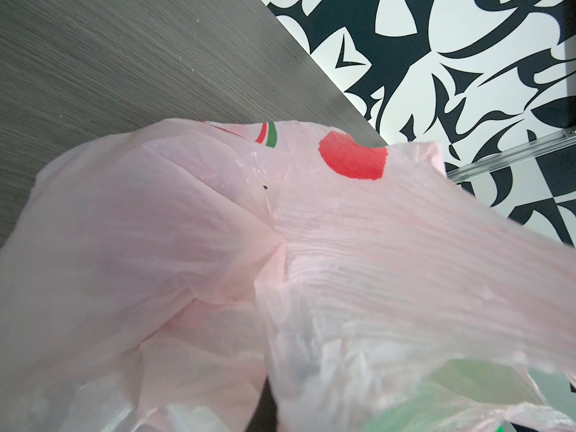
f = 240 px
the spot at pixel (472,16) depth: 44.0 cm
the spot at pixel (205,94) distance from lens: 26.3 cm
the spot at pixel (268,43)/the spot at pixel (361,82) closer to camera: The spot at pixel (268,43)
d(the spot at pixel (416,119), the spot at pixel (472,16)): 23.8 cm
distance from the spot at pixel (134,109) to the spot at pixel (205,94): 8.0 cm
